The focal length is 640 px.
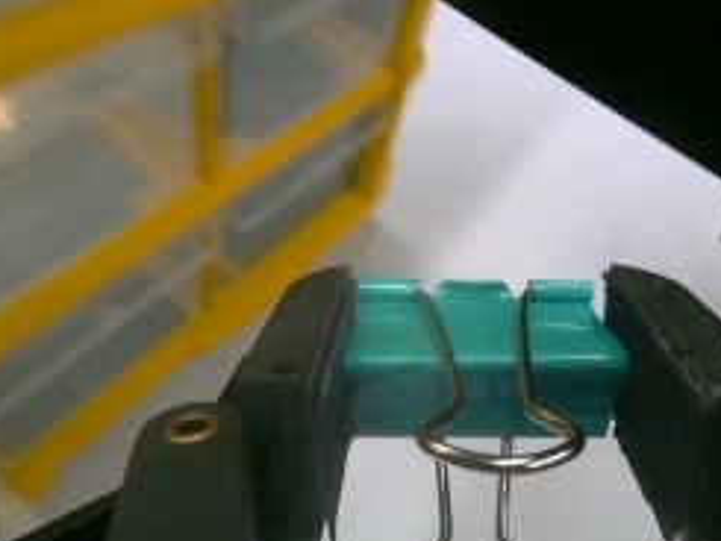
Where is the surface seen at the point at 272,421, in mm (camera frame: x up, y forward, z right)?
(-16, 68, -9)

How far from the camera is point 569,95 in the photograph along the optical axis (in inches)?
21.47

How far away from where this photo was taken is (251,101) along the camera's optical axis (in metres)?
0.246

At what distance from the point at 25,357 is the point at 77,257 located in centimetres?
3.7

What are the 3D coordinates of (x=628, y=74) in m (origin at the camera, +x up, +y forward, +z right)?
(0.301, 0.950, 0.413)

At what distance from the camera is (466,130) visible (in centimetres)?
49.3

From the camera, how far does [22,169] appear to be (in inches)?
7.22

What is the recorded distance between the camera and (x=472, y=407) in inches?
3.37

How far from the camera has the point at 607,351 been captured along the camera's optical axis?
8.6 cm

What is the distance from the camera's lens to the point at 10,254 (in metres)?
0.199

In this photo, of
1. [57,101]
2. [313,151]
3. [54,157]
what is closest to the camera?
[57,101]

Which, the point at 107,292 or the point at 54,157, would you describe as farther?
the point at 107,292

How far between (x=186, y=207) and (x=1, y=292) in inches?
2.79

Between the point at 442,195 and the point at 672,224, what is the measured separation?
18.5 centimetres

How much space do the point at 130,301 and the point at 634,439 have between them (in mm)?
208

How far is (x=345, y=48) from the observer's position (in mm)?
279

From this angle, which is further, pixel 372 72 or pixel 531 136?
pixel 531 136
